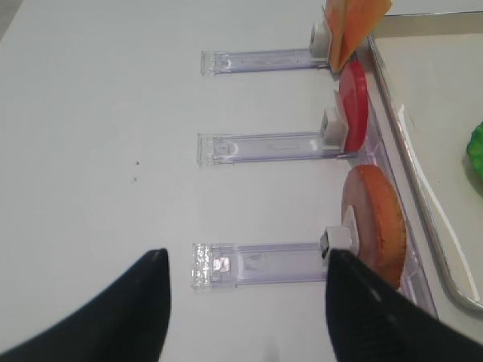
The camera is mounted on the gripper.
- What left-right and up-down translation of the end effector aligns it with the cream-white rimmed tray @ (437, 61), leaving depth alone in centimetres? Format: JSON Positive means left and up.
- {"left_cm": -23.1, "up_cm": 2.3}
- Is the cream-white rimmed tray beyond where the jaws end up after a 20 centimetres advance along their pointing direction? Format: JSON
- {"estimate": true}
